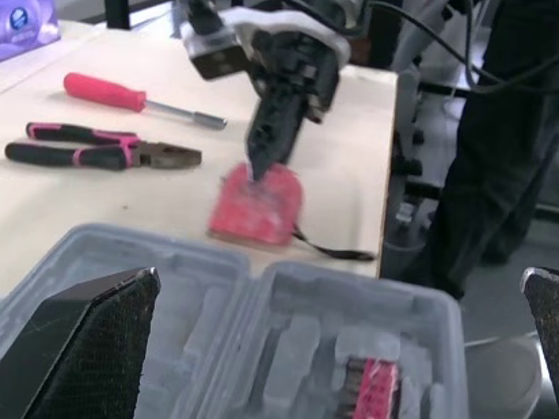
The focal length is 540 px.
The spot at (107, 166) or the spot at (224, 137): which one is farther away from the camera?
The spot at (224, 137)

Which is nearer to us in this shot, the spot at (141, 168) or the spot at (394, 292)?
The spot at (394, 292)

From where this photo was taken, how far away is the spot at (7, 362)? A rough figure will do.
Around 0.06 m

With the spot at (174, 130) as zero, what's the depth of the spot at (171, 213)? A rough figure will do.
Around -0.11 m

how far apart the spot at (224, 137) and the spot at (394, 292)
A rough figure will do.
Around 0.25 m

